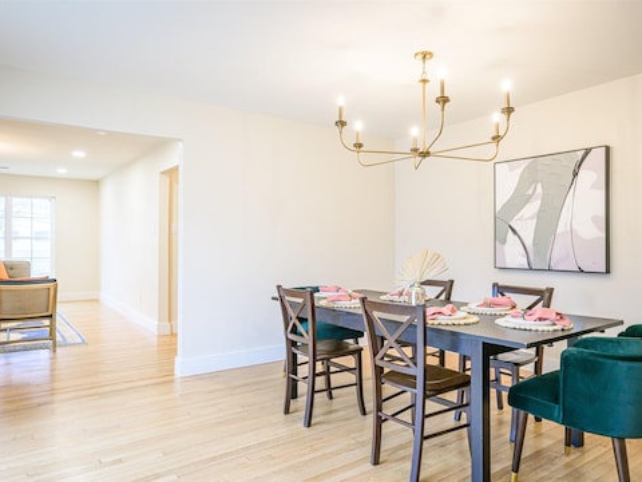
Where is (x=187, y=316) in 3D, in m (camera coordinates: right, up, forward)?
(-1.21, -0.69, 4.33)

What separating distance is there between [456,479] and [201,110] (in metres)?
3.65

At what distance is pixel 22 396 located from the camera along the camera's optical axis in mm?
3730

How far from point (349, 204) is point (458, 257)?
1.36m

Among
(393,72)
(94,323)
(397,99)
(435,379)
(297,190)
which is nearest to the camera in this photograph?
(435,379)

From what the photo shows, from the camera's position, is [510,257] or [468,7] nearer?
[468,7]

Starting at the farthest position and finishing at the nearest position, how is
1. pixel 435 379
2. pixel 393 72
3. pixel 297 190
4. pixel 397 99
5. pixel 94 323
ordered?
pixel 94 323 > pixel 297 190 > pixel 397 99 > pixel 393 72 > pixel 435 379

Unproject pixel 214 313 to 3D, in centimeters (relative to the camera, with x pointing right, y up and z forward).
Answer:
(-100, -69, 448)

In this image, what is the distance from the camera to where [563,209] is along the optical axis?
3.88 m

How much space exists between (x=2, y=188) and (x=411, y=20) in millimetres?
8895

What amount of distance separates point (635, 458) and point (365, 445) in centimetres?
150

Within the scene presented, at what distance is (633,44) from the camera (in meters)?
2.91

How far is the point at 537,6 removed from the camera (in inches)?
95.9

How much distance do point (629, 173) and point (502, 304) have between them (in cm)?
167

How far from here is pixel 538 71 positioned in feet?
11.1

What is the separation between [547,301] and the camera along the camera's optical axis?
3029 mm

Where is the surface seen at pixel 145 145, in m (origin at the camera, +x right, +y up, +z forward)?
(-2.19, 1.20, 5.95)

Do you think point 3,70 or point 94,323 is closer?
point 3,70

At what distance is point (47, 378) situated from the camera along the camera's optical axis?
4230 mm

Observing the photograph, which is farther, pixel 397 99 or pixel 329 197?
pixel 329 197

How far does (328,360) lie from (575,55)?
2.72m

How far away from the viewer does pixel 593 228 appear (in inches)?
145

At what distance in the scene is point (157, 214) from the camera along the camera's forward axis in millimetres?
6043
